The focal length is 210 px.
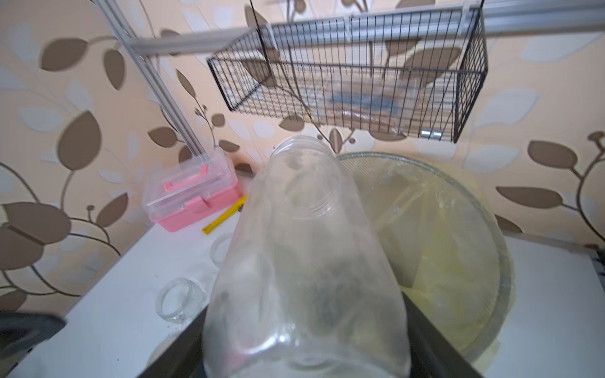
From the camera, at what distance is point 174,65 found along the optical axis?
0.636m

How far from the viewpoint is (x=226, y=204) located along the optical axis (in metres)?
0.715

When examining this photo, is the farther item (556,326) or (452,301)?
(556,326)

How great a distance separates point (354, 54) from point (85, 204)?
2.725ft

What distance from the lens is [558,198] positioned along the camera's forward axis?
416mm

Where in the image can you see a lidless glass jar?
[304, 249]

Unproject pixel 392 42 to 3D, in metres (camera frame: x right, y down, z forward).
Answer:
(0.144, -0.226, 0.360)

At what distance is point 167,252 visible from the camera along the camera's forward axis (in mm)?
654

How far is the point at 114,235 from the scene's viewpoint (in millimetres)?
712

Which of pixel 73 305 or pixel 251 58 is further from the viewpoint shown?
pixel 73 305

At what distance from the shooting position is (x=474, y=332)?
0.179 m

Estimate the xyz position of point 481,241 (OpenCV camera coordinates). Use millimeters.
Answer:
(185, 56, 224)

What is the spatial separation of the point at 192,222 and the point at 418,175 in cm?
68.3

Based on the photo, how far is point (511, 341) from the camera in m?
0.363

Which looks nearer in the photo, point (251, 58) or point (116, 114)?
point (251, 58)

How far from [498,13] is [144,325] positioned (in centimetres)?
88.0

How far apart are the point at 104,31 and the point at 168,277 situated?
0.663m

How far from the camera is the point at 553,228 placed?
0.456 m
